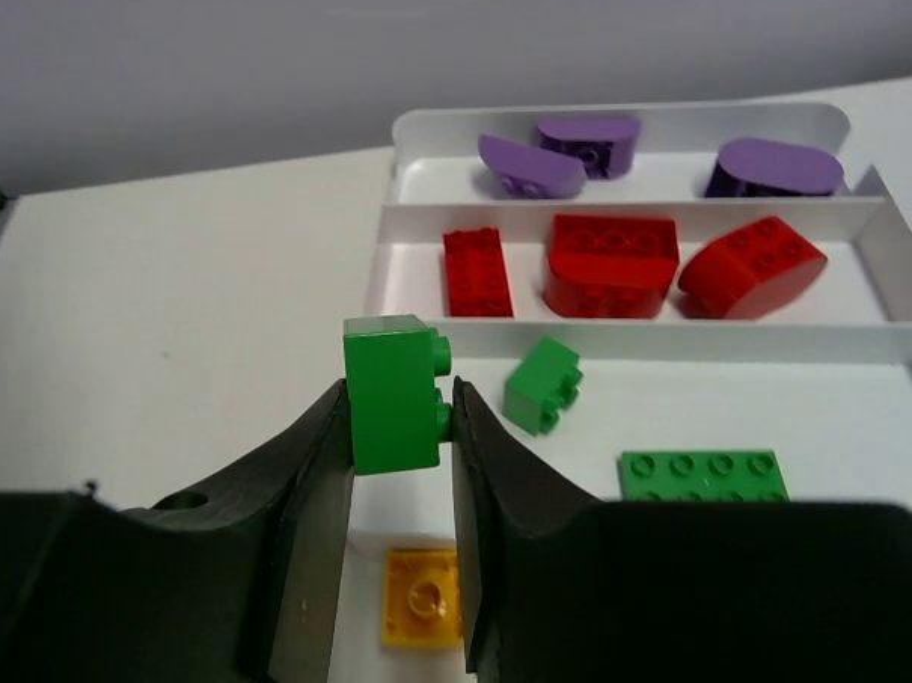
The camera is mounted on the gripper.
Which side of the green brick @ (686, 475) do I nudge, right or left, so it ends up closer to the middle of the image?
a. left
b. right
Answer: b
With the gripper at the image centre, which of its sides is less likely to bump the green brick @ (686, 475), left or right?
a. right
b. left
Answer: b
